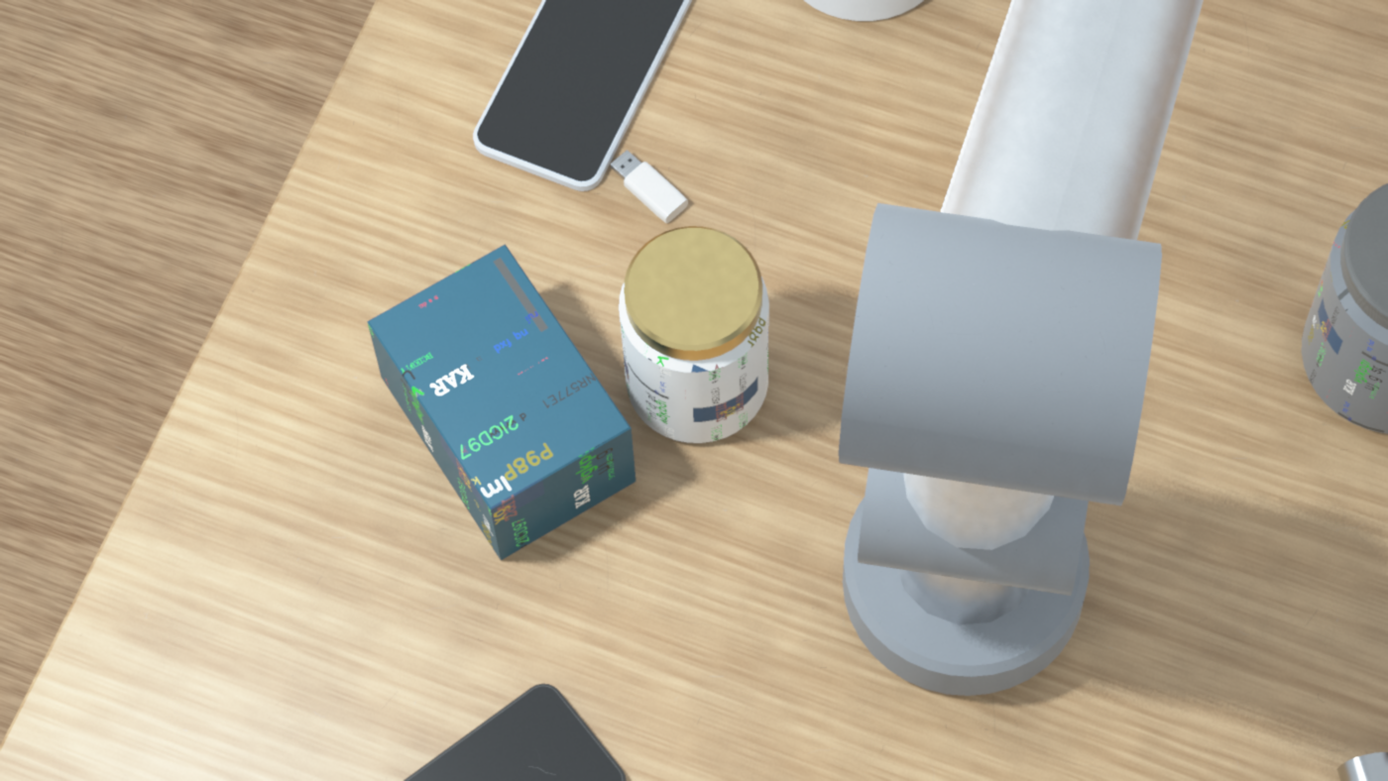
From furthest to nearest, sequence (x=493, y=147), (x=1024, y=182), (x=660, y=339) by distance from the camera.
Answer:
(x=493, y=147) → (x=660, y=339) → (x=1024, y=182)

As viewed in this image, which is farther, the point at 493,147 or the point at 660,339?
the point at 493,147

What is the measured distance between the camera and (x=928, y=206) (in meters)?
1.66

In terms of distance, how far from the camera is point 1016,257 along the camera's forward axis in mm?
1071

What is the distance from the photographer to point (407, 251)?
165.7 cm

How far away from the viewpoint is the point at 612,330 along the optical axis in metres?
1.64

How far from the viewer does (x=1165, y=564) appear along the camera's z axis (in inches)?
62.13

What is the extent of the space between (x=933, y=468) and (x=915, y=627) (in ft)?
1.49

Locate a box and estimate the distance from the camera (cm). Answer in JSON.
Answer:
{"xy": [504, 401], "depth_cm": 154.8}

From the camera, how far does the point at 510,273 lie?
1.58 metres

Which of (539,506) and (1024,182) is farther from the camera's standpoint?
(539,506)

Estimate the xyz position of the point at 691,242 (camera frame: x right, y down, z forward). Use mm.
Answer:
(-1, -70, 1534)

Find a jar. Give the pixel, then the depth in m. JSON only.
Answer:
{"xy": [695, 334], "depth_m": 1.514}

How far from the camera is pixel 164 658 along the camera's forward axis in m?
1.57

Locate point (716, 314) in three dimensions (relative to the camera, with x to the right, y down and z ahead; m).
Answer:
(0.010, -0.035, 1.518)

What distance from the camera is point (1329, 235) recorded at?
165.0 centimetres

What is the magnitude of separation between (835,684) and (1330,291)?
0.982 feet

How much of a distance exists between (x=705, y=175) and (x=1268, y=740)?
40.5 centimetres

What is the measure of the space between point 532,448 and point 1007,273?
1.674 ft
